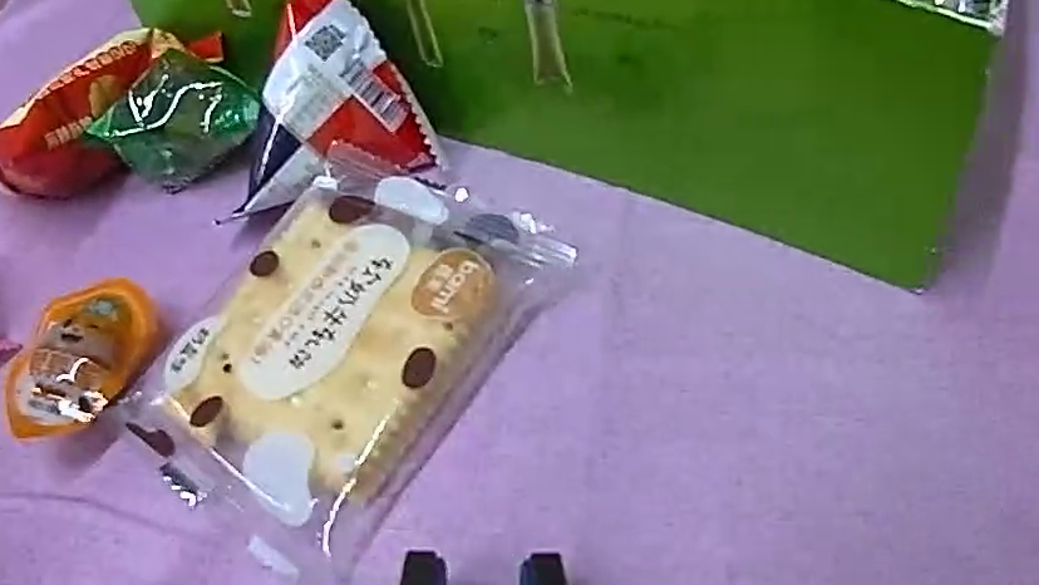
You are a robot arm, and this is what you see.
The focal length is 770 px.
The horizontal direction the green box at (809,111) must move in the image to reach the chip-cookie pack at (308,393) is left.
The way the green box at (809,111) must go, vertically in the frame, to land at the chip-cookie pack is down.
